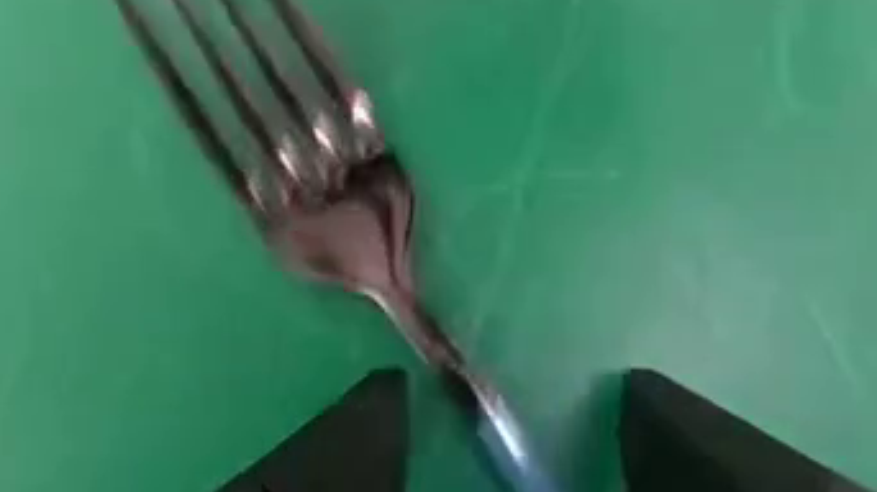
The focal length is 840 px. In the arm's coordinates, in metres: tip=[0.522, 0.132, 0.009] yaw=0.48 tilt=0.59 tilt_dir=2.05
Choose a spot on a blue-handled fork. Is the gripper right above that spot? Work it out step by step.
Blue-handled fork: pixel (373, 262)
Where the gripper would land: (515, 408)
Gap right in the picture ≈ -0.018 m
Gap up in the picture ≈ 0.019 m
Picture right, in the arm's axes = (cos(yaw), sin(yaw)) = (cos(0.48), sin(0.48)) = (0.887, 0.462)
Picture up, in the arm's axes = (-sin(yaw), cos(yaw)) = (-0.462, 0.887)
Move = gap right × picture right + gap up × picture up = -0.018 × (0.887, 0.462) + 0.019 × (-0.462, 0.887) = (-0.025, 0.009) m
New position = tip + move = (0.522, 0.132) + (-0.025, 0.009) = (0.497, 0.141) m
Distance to move = √((-0.025)² + 0.009²) = 0.027 m
Lined up (within 0.02 m)? 0.027 ≥ 0.02, so no
